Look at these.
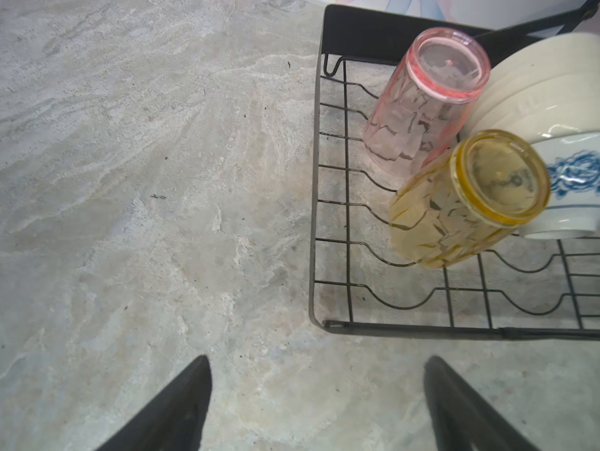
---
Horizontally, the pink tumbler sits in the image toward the right.
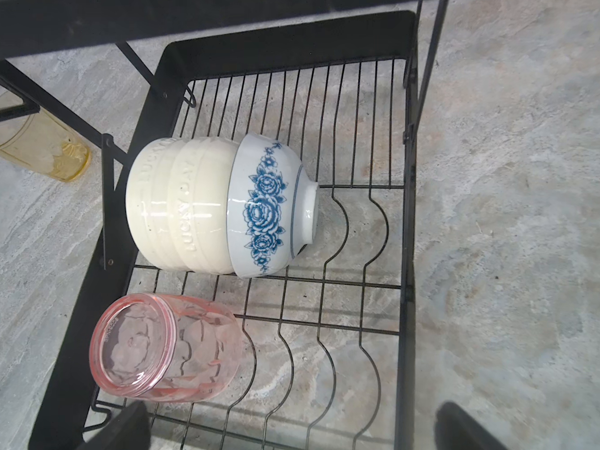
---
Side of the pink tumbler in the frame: left.
